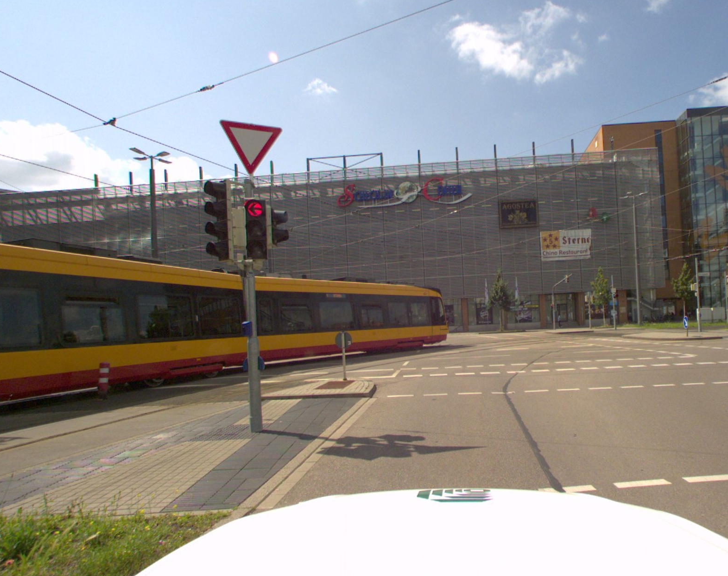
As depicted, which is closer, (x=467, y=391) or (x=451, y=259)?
(x=467, y=391)

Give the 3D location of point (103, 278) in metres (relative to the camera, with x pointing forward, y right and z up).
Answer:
(12.07, -5.98, 0.19)

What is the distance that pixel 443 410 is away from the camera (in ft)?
24.0

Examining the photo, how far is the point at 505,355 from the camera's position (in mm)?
16060

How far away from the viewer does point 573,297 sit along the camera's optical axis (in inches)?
2338

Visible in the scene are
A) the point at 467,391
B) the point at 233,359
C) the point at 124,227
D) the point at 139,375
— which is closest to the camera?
the point at 467,391

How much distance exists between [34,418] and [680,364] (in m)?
14.7

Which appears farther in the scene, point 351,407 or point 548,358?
point 548,358

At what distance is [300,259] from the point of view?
219 feet

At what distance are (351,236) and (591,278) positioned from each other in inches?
1321

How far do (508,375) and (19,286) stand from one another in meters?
10.7

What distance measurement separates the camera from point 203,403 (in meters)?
9.41

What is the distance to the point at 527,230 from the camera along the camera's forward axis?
193ft

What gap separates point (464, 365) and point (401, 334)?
8373 millimetres

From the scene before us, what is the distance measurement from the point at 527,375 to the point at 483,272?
168 ft

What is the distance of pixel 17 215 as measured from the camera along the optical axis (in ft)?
259

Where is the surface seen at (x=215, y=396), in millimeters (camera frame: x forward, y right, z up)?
(10540, -3145, -2369)

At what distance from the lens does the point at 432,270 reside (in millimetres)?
61807

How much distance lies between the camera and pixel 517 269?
58.9m

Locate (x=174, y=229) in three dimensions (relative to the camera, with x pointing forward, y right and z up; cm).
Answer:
(7136, -2601, 796)

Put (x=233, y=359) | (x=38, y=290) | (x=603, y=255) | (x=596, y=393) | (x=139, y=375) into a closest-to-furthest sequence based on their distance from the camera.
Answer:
(x=596, y=393) → (x=38, y=290) → (x=139, y=375) → (x=233, y=359) → (x=603, y=255)

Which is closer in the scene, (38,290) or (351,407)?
(351,407)

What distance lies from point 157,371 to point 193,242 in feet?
219
